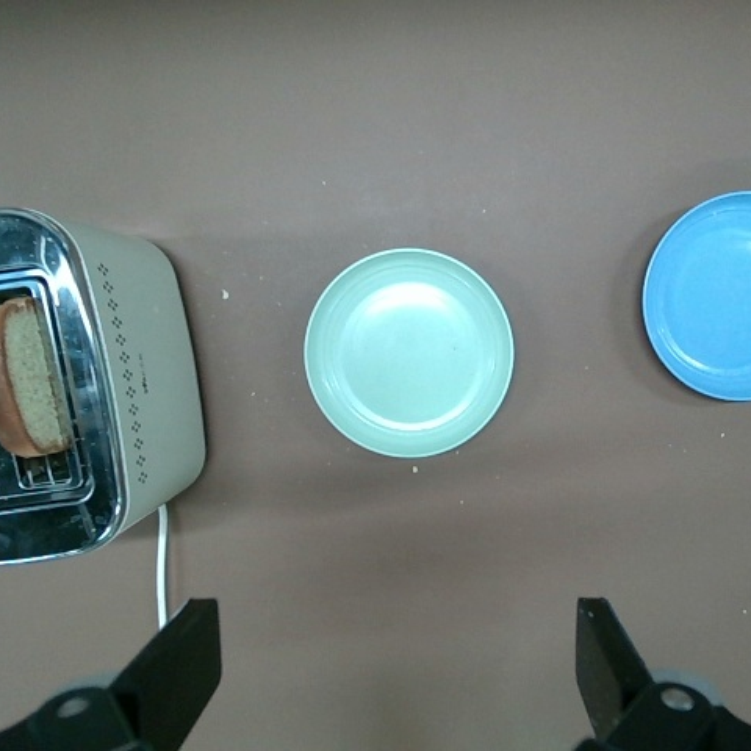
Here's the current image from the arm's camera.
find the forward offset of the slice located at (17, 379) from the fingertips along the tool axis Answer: 8.8 in
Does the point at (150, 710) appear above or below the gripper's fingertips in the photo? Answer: below
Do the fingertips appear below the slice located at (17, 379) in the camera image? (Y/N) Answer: Y
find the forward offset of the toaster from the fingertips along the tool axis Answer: 11.1 in
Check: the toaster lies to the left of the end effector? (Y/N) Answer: Y
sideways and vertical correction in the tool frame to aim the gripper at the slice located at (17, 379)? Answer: left: 10.2 in, up: 1.7 in
